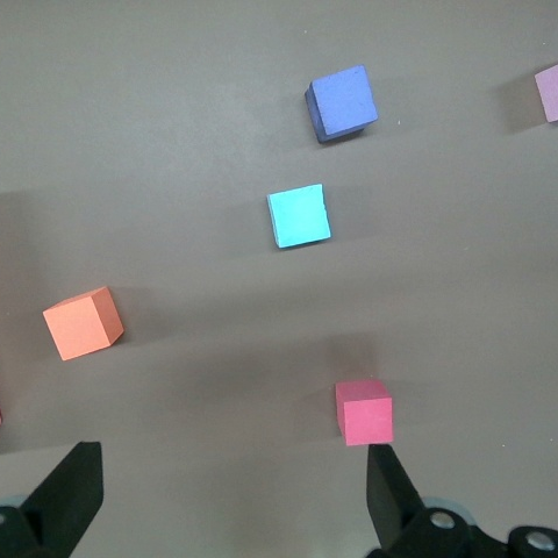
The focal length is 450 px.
gripper has to go left to reach the small matte sky-blue foam cube near column 299, row 209?
=> no
gripper has to go left to reach the blue block near column 340, row 104?
=> no
The small matte sky-blue foam cube near column 299, row 209: still ahead of the fingertips after they advance 10 cm in the direction they face?
=> yes
Compute the distance along the gripper's forward axis from the finger tips to the blue block near column 340, row 104. Measure in cm.
=> 33.2 cm
